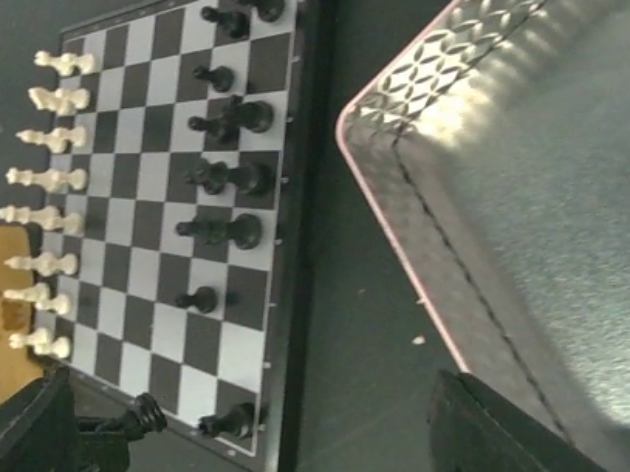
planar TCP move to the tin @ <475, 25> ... Right by 8.6 cm; up by 3.0 cm
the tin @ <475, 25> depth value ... 23.1 cm
